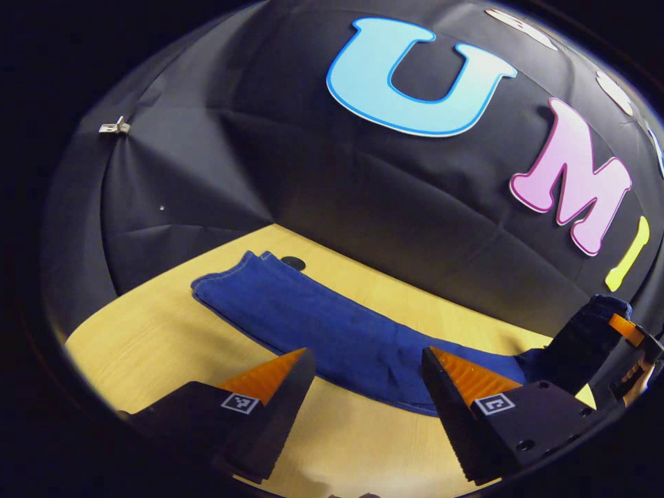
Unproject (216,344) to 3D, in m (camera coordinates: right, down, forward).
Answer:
(-0.156, 0.136, 0.234)

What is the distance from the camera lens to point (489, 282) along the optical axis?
397 millimetres

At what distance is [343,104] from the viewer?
298 mm

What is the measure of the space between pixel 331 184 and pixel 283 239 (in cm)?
21.0

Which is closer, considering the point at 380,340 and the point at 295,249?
the point at 380,340

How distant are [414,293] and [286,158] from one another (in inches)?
17.73

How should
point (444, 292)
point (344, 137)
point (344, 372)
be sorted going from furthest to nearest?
point (444, 292)
point (344, 137)
point (344, 372)

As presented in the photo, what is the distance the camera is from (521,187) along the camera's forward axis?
25.2cm

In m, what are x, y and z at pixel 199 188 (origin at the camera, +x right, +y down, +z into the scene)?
(-0.343, -0.171, 0.472)

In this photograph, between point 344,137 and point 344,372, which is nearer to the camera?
point 344,372

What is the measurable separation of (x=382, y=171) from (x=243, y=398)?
387mm

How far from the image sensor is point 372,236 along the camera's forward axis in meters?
0.470

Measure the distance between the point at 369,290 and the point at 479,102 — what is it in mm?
460

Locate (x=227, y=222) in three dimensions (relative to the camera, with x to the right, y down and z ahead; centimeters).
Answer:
(-28.6, -8.1, 55.5)

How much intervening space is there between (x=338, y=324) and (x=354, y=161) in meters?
0.317

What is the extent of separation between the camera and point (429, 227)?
38.5 cm

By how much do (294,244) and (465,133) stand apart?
0.458 meters

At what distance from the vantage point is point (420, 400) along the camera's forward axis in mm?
214

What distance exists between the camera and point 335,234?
1.710 ft

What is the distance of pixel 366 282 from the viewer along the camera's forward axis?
480mm

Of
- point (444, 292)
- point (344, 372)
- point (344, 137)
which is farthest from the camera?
point (444, 292)

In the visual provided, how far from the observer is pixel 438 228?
37.7 cm
